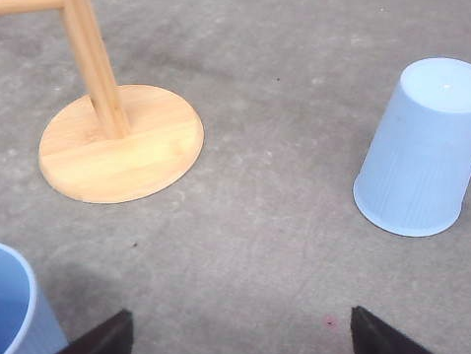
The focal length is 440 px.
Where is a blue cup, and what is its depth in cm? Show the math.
Pixel: (411, 183)
Edge pixels: (395, 233), (453, 59)
Span in pixels = sqrt((453 - 395)^2 + (233 - 59)^2) = 183 px
Physical span: about 12.7 cm
Distance = focal length * physical span / span in pixels = 440 * 12.7 / 183 = 30.5 cm
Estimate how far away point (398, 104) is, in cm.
29.1
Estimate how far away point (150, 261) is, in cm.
34.0
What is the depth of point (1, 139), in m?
0.438
